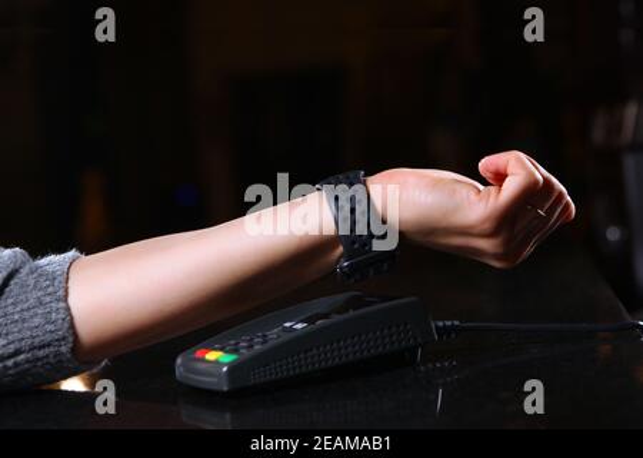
depth from camera for the card reader keypad
I need it in centimeters. Answer: roughly 91.0 centimetres
What's the distance from my viewpoint to the black smartwatch? I need it in centimeters. Answer: roughly 94.3 centimetres
How far into the scene is the surface at (445,374), counting from the camera? I need it in centimeters. Answer: roughly 91.8 centimetres
